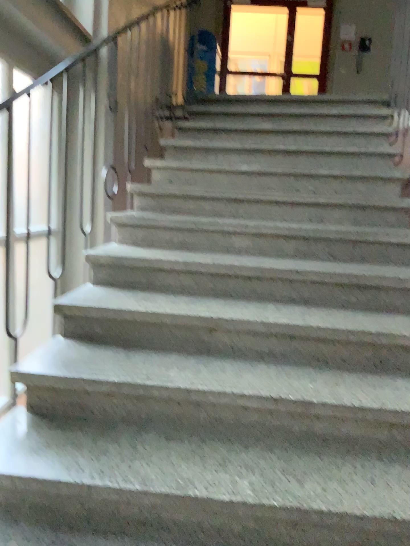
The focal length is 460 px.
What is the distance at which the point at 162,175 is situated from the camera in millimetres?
2934

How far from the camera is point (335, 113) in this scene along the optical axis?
3.67 meters

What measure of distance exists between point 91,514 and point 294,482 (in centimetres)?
58

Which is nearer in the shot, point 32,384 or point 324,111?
point 32,384

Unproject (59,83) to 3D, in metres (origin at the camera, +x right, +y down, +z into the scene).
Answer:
(-0.82, -1.05, 2.60)

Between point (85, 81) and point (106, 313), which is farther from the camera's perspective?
point (85, 81)

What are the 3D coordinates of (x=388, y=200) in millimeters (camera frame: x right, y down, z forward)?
(1066, -385, 2637)

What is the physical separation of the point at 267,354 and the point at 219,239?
793mm

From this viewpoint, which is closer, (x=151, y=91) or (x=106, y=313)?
(x=106, y=313)

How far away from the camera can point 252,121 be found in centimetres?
361

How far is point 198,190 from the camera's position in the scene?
9.28 feet

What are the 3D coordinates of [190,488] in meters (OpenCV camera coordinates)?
(-0.04, 0.61, 1.25)

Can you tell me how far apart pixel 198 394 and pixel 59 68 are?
5.85 feet

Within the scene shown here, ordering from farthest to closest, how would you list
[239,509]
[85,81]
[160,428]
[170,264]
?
[85,81], [170,264], [160,428], [239,509]

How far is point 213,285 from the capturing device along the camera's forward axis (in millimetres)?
2043

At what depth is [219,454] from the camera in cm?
141

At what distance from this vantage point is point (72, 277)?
236cm

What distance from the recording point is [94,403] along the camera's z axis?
5.12 feet

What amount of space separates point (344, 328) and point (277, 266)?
48 cm

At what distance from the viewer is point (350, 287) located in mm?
2031

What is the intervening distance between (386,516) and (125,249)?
5.12 ft

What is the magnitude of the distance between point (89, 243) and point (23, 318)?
0.51 m

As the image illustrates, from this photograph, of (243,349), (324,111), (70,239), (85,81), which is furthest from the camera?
(324,111)
